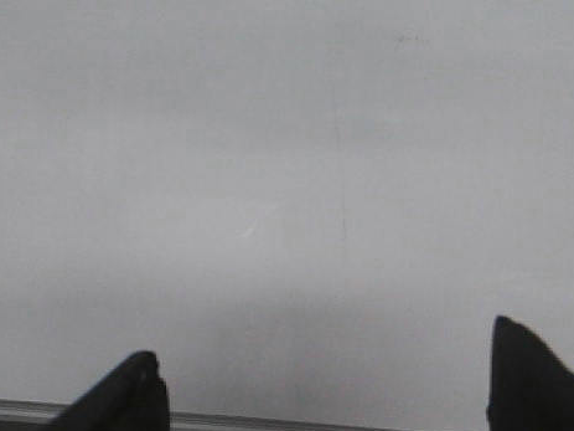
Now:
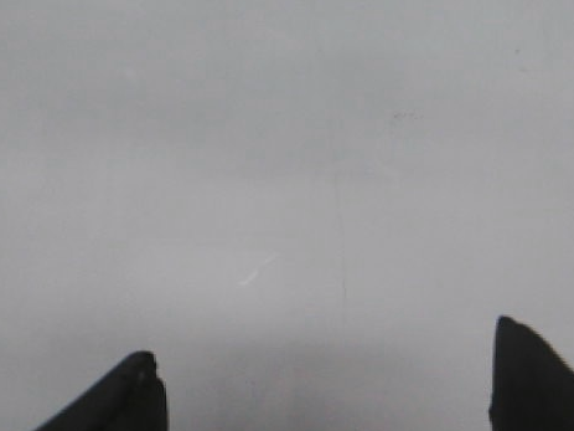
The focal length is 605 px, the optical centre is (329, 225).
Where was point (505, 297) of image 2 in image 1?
[506, 247]
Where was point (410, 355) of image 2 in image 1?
[411, 306]
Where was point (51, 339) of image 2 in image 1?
[49, 292]
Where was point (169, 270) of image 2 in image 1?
[165, 222]
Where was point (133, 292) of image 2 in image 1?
[129, 245]
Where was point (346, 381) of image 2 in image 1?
[346, 332]
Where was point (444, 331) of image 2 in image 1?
[444, 281]
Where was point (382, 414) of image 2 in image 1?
[382, 363]
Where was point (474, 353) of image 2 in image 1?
[474, 303]
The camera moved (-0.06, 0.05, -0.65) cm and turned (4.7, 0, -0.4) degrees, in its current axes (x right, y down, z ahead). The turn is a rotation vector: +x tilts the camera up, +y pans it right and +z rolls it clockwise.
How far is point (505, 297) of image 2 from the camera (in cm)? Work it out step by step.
In image 1: (506, 247)
Lens distortion: small
Corrected for the turn = (506, 247) rotated by (-4.7, 0, 0.4) degrees = (507, 298)
Parallax in x = 507 - 505 = 2 px, too small to triangulate
Depth by eye ~ 31.1 cm
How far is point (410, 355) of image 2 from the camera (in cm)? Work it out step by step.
In image 1: (411, 306)
Lens distortion: small
Corrected for the turn = (411, 306) rotated by (-4.7, 0, 0.4) degrees = (411, 358)
Parallax in y = 358 - 355 = 3 px, too small to triangulate
Depth by eye ~ 33.2 cm
